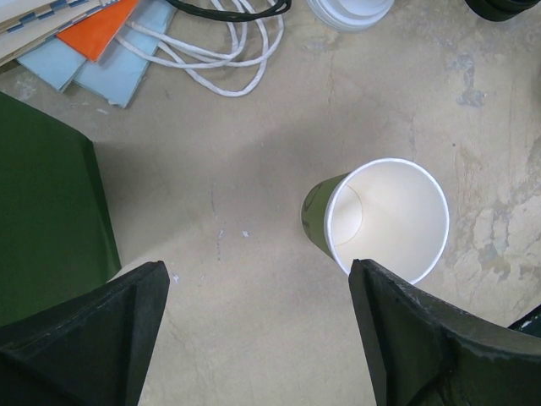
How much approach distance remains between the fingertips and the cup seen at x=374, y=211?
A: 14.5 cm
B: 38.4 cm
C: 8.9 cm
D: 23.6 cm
A
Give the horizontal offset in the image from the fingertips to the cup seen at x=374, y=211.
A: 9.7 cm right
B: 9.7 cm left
A
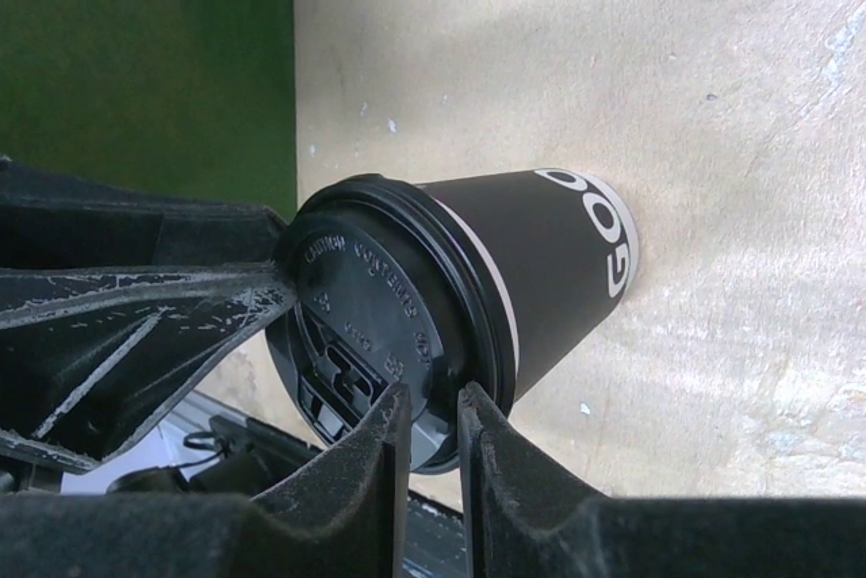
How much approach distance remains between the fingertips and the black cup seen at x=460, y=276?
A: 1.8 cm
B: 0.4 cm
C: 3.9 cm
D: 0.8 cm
A
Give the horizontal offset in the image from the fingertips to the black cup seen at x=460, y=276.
0.6 cm right
